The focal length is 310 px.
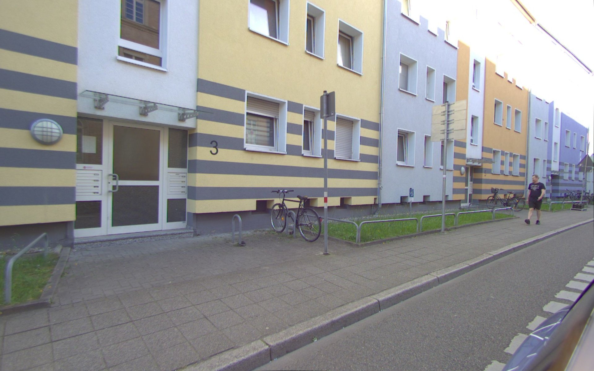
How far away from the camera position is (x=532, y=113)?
2080cm

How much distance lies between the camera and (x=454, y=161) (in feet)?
47.5

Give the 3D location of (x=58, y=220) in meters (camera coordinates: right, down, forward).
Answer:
(-3.81, 0.60, 4.99)

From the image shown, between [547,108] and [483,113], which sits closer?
[483,113]

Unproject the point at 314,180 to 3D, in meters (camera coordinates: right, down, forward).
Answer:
(0.62, -0.04, 8.86)

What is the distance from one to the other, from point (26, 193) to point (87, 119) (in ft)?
5.13

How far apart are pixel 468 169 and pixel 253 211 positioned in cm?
1342

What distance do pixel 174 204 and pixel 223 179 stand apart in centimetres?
117

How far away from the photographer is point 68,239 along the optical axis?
5.21 metres

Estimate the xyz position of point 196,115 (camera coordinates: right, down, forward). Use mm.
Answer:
(-2053, -1365, 6509)

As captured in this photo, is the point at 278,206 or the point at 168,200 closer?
the point at 168,200

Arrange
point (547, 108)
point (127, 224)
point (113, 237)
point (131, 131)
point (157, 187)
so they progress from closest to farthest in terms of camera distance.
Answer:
point (113, 237) < point (127, 224) < point (157, 187) < point (131, 131) < point (547, 108)

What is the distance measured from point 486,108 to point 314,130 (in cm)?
1238

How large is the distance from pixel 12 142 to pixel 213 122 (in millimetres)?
3327

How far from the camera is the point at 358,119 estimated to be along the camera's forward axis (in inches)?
404

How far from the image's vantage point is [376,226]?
7826mm

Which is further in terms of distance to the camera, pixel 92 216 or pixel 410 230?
pixel 410 230

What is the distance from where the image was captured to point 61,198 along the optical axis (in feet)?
16.4

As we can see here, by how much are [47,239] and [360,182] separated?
8222 mm

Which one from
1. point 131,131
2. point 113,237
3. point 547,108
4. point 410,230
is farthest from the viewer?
point 547,108

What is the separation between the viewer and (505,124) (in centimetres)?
1817

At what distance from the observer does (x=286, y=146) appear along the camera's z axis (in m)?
8.13

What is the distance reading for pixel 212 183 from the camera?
6.76 meters
